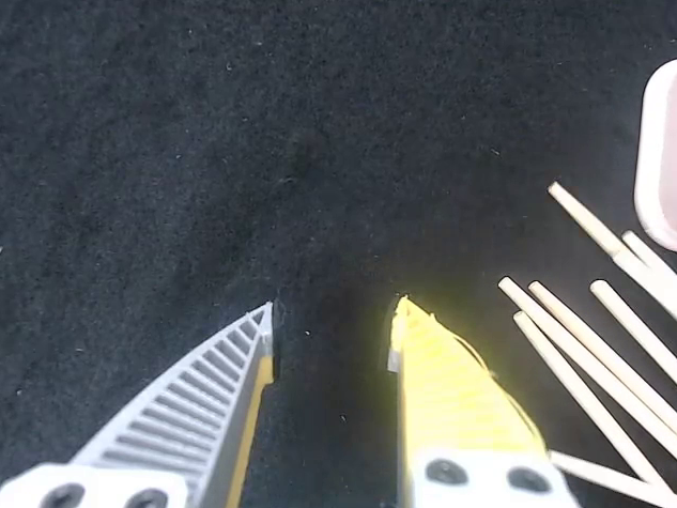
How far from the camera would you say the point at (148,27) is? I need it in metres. ~0.159 metres.
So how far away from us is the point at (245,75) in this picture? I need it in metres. ~0.162 metres.
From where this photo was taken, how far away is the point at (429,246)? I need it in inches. ~6.5 inches.
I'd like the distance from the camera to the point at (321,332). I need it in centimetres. ~15.7 centimetres.
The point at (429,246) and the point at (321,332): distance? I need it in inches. ~1.8 inches.
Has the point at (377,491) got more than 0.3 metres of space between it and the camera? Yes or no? No.
